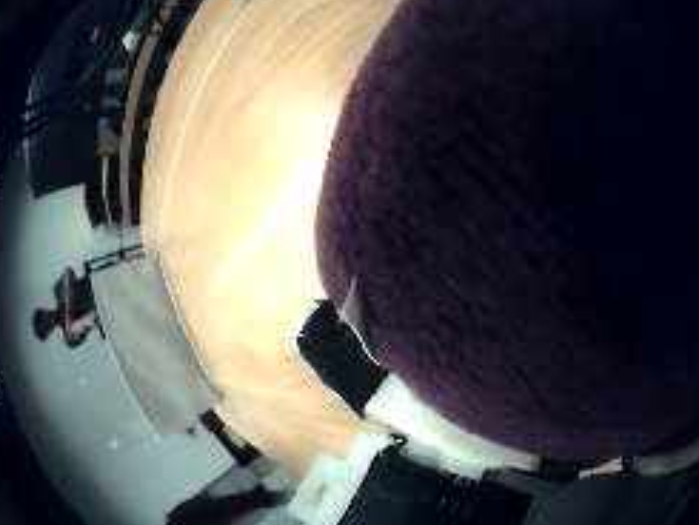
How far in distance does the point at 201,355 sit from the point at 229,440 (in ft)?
8.413

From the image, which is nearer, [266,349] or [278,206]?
[278,206]

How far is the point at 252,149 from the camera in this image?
0.098m

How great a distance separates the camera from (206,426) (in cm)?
166.7

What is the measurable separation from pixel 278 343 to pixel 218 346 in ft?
0.545

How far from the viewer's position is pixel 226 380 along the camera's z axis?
28.0cm

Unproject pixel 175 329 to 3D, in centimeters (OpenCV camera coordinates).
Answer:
(-33.6, 12.5, 33.5)

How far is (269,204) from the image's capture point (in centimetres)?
9.9

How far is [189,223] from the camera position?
0.602 feet

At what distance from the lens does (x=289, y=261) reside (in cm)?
10.1

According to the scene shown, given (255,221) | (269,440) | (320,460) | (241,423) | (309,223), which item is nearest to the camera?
(309,223)

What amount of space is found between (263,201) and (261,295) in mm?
58

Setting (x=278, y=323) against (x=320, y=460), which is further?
(x=320, y=460)

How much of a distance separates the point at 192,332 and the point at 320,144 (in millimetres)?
409

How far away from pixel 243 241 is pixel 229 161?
0.050 meters

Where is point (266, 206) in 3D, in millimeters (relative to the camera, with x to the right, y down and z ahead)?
(-41, -27, 101)

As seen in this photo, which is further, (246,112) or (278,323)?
(278,323)

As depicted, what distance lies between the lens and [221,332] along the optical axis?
206 millimetres

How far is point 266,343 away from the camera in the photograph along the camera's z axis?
143mm

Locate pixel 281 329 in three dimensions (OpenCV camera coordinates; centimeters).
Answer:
(-4.2, 4.0, 12.5)

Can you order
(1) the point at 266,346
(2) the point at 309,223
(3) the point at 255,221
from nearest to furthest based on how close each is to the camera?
1. (2) the point at 309,223
2. (3) the point at 255,221
3. (1) the point at 266,346

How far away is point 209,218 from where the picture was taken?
5.82 inches

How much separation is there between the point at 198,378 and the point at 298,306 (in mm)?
397
